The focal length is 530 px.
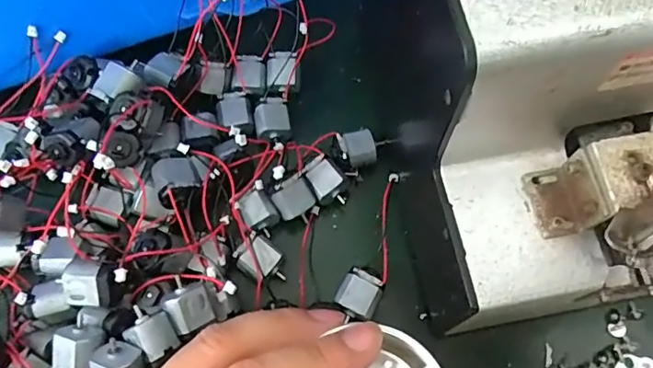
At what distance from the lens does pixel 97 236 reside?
0.817 feet

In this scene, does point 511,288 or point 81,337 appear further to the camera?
point 81,337

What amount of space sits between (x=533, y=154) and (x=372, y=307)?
10.2cm

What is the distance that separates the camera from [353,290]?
0.819ft

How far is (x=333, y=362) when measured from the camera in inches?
6.27

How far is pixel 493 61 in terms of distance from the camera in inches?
5.69

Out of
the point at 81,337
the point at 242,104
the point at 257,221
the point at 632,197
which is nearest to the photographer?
the point at 632,197

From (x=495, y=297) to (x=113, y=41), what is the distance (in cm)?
22.8

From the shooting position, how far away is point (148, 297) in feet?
0.77

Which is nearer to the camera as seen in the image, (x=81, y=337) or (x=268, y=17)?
(x=81, y=337)

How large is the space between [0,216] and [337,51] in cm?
19.2

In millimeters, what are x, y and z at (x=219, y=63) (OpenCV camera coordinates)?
(-58, -65, 288)

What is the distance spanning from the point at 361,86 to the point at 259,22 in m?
0.07

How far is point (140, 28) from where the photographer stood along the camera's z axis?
0.29 m

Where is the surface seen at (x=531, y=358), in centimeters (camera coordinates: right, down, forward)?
(9.6, 8.2, 25.1)

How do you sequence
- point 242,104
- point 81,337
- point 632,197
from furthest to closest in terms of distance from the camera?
point 242,104 > point 81,337 > point 632,197

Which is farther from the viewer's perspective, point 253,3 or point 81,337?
point 253,3

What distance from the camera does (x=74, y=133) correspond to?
245 millimetres

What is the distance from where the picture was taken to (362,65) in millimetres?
310

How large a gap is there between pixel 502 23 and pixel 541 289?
93 millimetres

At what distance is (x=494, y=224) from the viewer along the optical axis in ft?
0.63

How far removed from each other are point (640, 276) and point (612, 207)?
4.1cm

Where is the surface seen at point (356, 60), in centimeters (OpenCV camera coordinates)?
(1.7, -7.2, 31.1)
